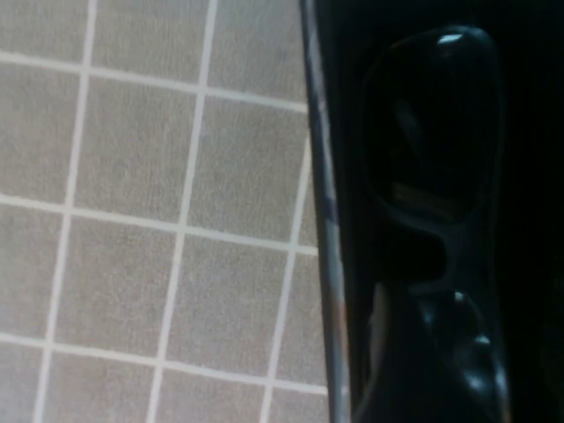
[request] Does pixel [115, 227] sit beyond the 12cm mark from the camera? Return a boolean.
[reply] true
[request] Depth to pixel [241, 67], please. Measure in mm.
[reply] 183mm
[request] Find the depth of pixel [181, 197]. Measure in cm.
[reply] 18.5cm
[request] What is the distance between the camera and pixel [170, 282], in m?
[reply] 0.186m
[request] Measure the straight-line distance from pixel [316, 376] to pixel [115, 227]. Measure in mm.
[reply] 88mm
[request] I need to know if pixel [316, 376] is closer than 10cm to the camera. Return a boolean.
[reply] false
